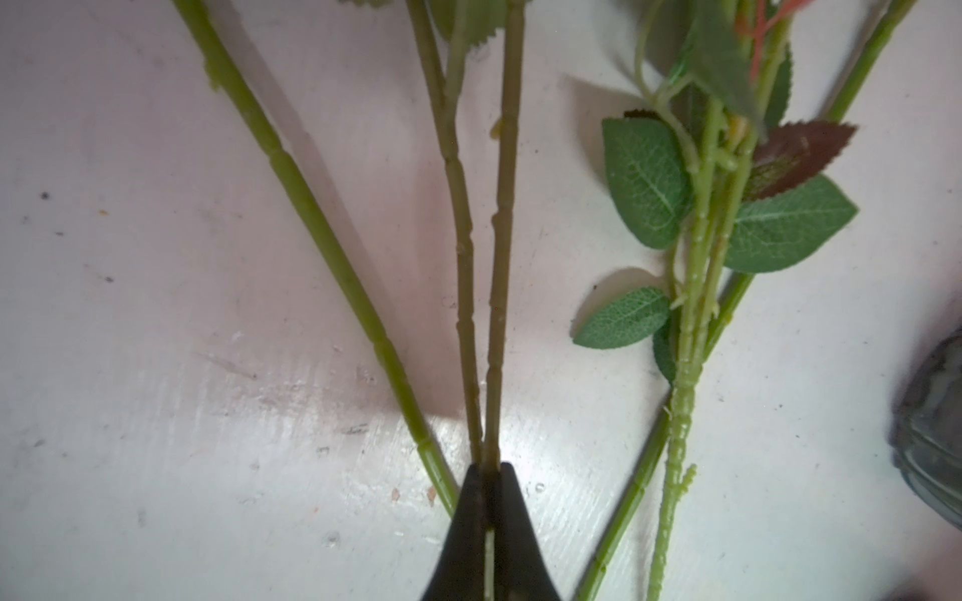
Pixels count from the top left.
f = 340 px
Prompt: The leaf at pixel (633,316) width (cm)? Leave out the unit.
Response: 1.6

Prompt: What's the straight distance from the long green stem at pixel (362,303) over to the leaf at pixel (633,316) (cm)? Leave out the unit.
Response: 8.7

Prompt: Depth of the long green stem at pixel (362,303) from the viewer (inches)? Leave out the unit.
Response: 3.8

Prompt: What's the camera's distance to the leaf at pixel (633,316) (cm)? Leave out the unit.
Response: 11.3

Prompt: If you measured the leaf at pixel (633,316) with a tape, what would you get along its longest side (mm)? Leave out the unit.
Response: 33

